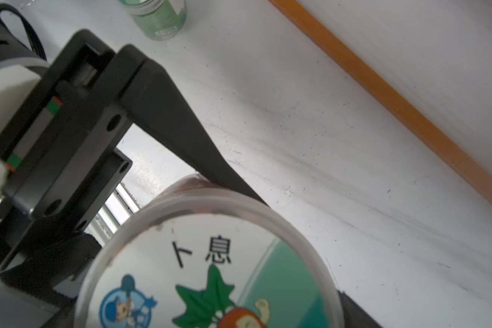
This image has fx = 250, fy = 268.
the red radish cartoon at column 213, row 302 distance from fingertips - 1 in
